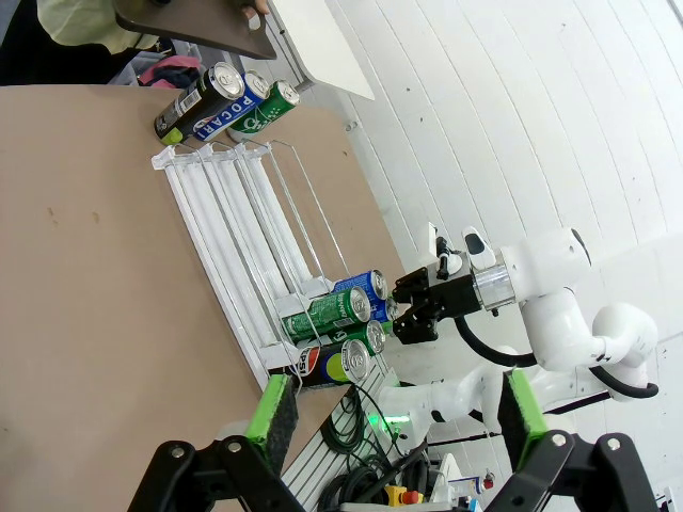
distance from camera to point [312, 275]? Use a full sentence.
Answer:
The photo places point [312, 275] at a depth of 705 millimeters.
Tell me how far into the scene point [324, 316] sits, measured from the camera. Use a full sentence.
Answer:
The photo places point [324, 316] at a depth of 535 millimeters.
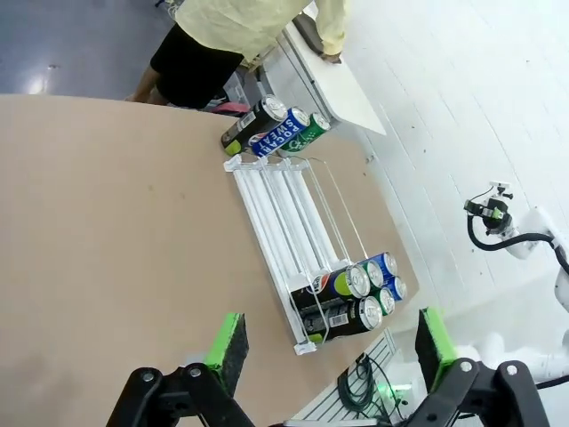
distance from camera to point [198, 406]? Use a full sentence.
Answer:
The photo places point [198, 406] at a depth of 82 millimeters.
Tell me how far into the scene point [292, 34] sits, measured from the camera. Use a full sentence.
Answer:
The photo places point [292, 34] at a depth of 1318 millimeters.
